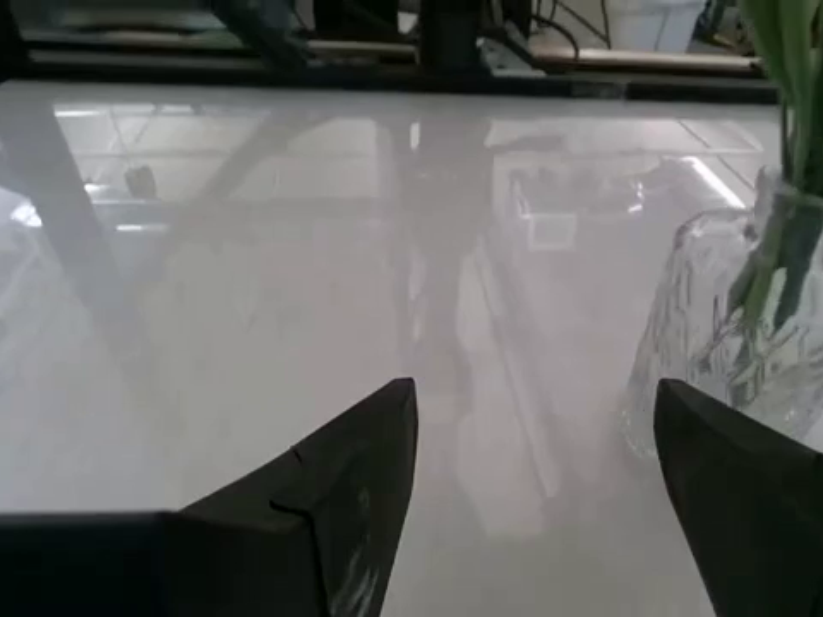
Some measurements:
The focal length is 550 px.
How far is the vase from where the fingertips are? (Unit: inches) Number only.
3.2
